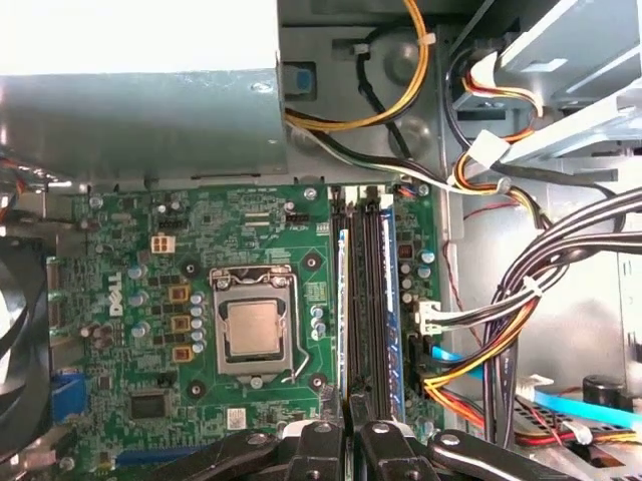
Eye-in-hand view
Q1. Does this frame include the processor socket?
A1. Yep.

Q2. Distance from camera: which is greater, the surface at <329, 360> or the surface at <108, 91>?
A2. The surface at <329, 360>.

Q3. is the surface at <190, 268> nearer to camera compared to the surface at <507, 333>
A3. Nope.

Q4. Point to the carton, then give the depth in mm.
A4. Carton not visible.

